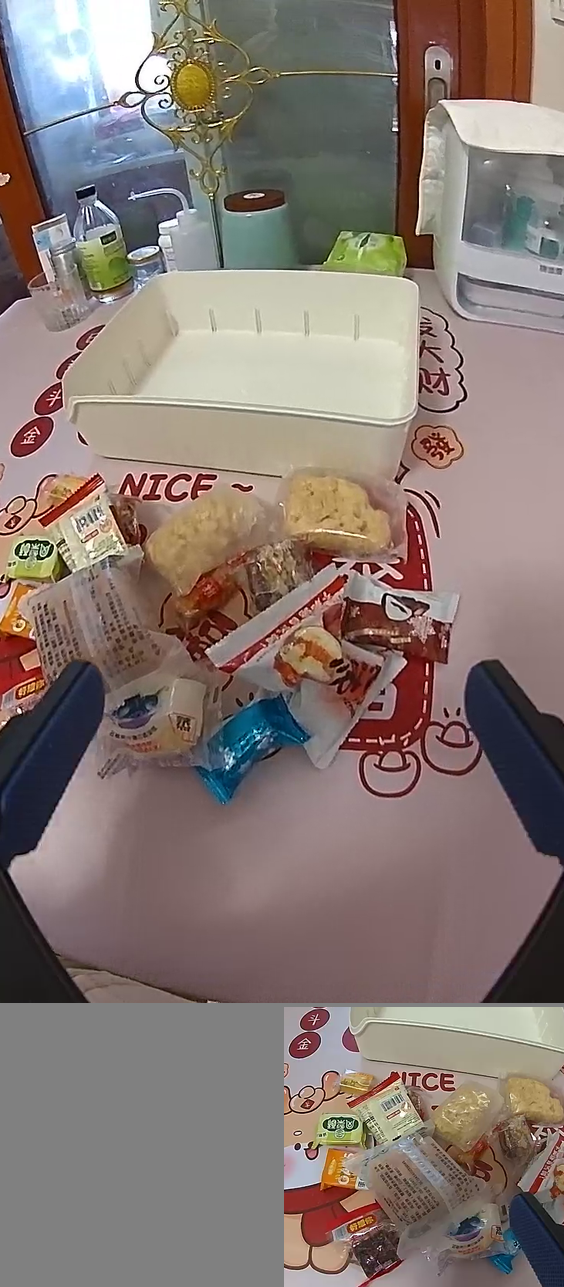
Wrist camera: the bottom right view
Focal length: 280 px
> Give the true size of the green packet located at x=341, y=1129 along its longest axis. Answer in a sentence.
My estimate is 5.9 cm.
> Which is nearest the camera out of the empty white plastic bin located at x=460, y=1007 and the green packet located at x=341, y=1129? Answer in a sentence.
The green packet is in front.
